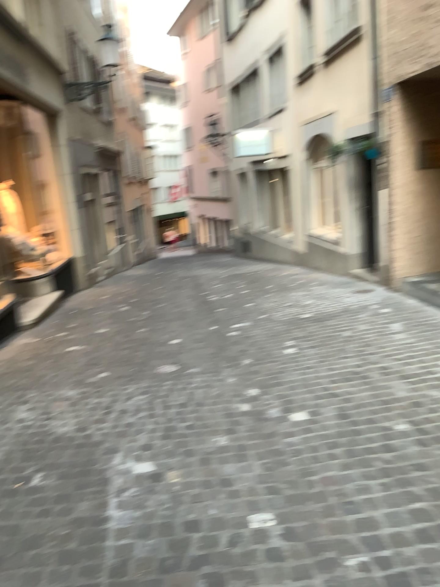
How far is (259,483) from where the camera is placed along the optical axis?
2477mm

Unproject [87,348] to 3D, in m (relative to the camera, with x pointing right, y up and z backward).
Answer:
(-1.36, -0.58, -4.98)

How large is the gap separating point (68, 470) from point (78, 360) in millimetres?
2031

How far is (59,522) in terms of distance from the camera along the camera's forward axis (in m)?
2.25

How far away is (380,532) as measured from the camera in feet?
6.86

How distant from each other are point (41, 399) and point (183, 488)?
174 cm

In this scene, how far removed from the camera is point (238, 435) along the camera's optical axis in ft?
9.85

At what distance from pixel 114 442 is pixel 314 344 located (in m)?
2.28

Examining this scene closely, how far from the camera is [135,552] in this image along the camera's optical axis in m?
2.04

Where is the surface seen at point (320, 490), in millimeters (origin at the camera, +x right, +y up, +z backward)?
(488, -971, -2395)

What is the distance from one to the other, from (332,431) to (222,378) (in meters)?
1.24

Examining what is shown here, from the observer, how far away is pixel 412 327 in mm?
4781

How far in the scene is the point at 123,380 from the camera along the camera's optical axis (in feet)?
13.3

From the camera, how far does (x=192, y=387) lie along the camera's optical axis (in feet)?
12.6

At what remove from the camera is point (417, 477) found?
2443 mm

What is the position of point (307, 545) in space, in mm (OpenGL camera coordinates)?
(359, -1057, -2043)

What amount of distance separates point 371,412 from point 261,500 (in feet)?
3.71
